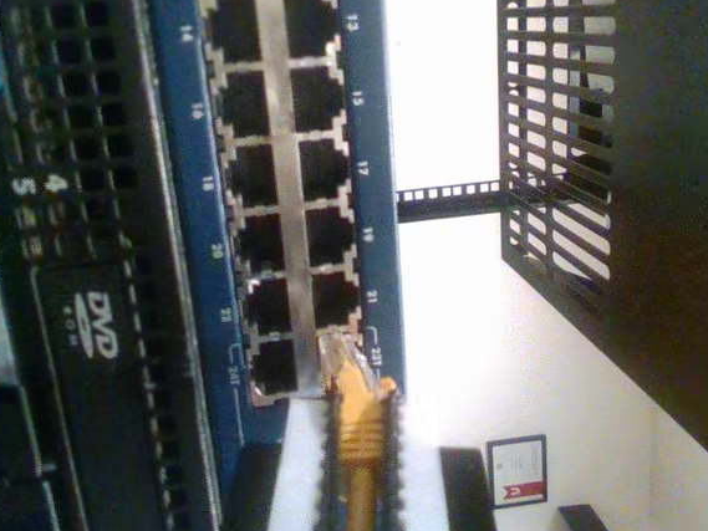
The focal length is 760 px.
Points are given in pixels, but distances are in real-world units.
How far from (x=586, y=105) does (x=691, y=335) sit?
0.477 ft

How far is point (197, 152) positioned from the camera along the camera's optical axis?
0.483 feet

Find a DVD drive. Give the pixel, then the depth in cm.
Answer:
(93,328), 14.5 cm

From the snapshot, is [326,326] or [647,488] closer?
[326,326]

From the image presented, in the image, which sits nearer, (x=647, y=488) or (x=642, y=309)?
(x=642, y=309)

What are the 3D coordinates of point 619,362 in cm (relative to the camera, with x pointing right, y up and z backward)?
(14.2, -5.2, -40.6)

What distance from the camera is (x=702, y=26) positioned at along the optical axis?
298 mm

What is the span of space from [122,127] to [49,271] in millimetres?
30

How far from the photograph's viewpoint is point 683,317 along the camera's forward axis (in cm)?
33.5

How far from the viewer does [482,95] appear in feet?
6.88

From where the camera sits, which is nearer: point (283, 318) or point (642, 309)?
point (283, 318)

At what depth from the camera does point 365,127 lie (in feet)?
0.50

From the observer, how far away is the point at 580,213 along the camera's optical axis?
17.27 inches

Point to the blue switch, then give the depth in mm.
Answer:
(181, 143), 146 mm

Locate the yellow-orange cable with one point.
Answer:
[361,455]

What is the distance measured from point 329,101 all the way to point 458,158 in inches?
79.65

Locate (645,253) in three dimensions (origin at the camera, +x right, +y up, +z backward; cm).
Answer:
(14.0, 0.6, -36.4)

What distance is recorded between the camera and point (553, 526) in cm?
310.2

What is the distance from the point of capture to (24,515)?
0.505 ft

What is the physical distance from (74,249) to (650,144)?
0.933 feet
